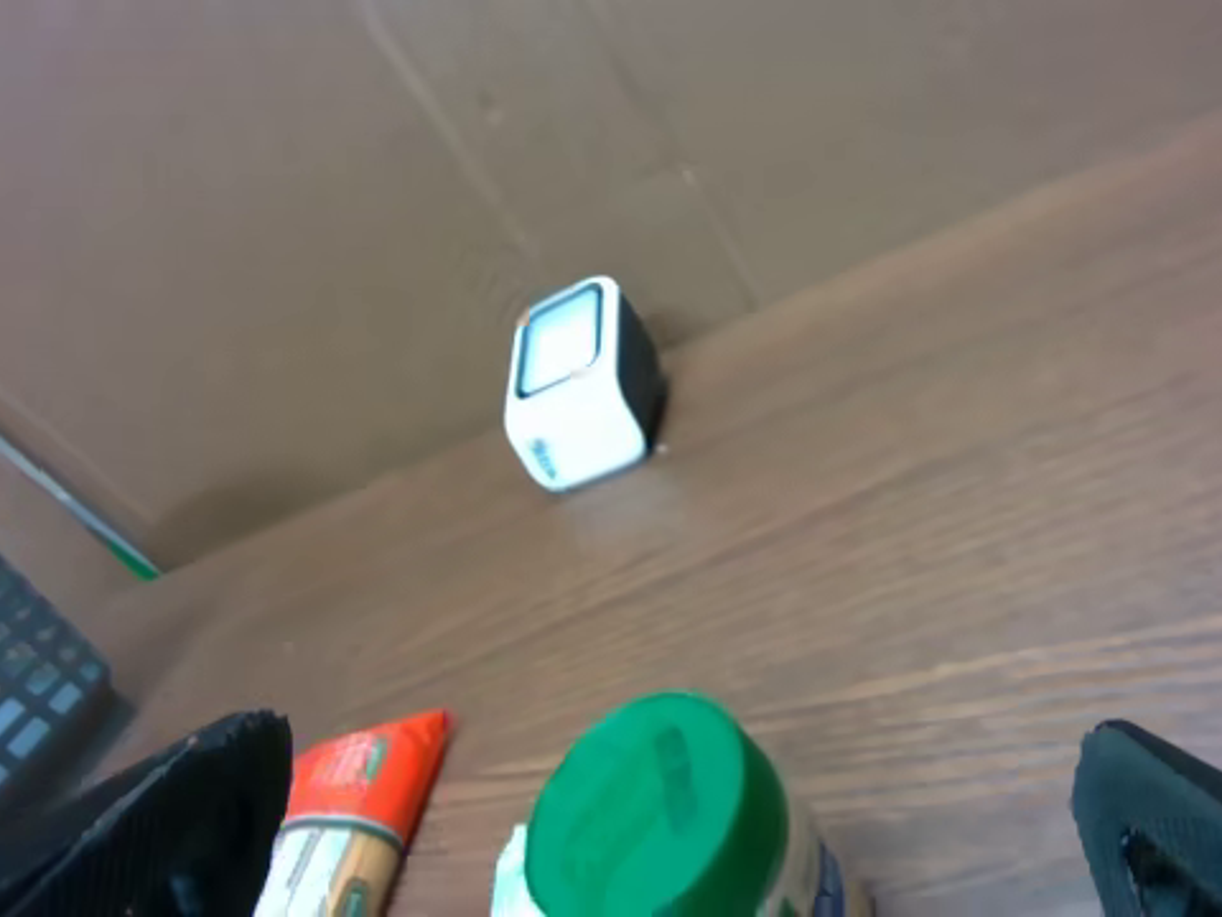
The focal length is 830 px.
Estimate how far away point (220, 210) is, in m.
0.678
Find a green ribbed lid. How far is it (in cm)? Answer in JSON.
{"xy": [660, 811], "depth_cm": 20.2}
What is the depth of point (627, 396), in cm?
52.0
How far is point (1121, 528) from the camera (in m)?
0.299
